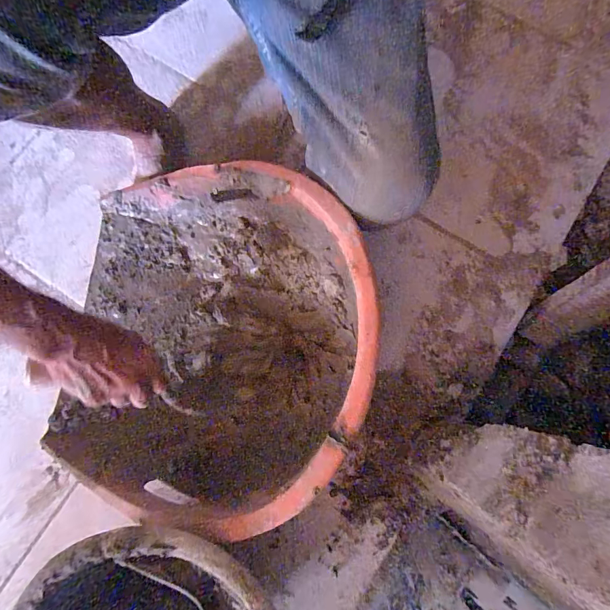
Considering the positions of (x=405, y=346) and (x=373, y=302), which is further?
(x=405, y=346)

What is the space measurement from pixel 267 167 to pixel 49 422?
0.462 metres

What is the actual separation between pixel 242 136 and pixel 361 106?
344mm

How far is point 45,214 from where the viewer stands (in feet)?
2.066

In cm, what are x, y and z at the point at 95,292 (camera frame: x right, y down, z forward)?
(-31.4, -1.9, 57.0)

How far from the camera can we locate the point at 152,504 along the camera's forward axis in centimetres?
46.4

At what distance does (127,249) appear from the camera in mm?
575

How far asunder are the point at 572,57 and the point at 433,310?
1.757 ft

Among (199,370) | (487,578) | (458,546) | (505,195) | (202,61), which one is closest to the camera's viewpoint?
(487,578)

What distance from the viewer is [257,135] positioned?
2.163ft

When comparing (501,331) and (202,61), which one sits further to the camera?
(202,61)

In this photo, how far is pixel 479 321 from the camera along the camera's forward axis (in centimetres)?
58.2

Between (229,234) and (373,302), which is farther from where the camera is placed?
(229,234)

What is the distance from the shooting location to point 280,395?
20.90 inches

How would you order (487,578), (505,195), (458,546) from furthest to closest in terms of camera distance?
(505,195) → (458,546) → (487,578)

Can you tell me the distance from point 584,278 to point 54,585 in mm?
717

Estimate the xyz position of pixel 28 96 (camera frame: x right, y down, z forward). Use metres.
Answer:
(-0.186, -0.140, 0.256)

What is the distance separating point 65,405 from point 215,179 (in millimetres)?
383

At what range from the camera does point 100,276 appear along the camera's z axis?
0.573 meters

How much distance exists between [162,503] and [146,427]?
0.333 feet

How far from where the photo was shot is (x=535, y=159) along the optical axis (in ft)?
2.094

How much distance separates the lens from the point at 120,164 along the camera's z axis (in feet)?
2.070

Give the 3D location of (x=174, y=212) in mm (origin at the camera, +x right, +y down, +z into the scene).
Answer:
(-192, -137, 562)
